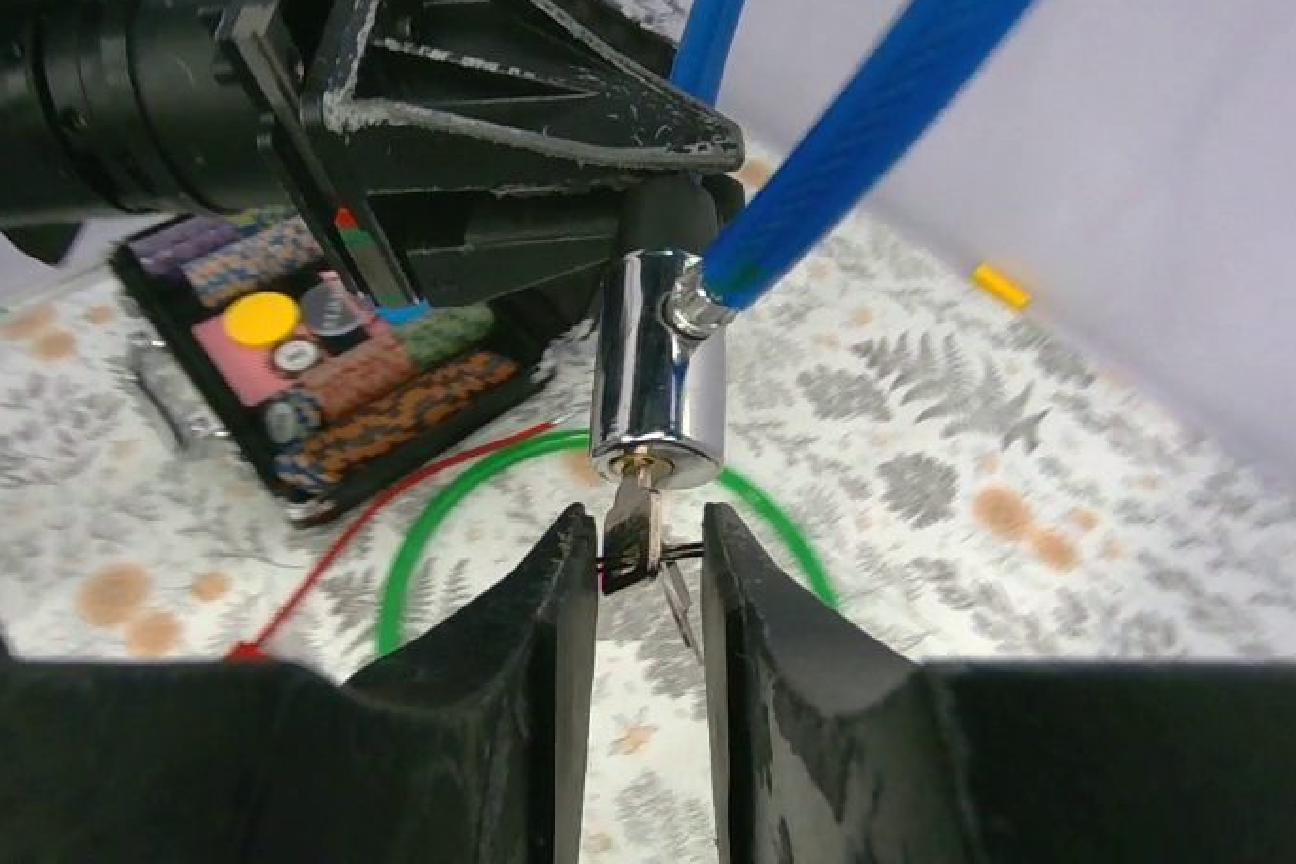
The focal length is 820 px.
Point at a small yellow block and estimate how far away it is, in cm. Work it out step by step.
Location: (987, 278)
Edge pixels: (974, 269), (1026, 304)
Size in pixels = sqrt((1026 - 974)^2 + (304 - 269)^2) = 63 px
Physical size ≈ 5.2 cm
Depth = focal length * physical size / size in pixels = 820 * 5.2 / 63 = 67.7 cm
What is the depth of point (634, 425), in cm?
13.6
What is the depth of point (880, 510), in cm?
56.2
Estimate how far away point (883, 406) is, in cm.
61.5
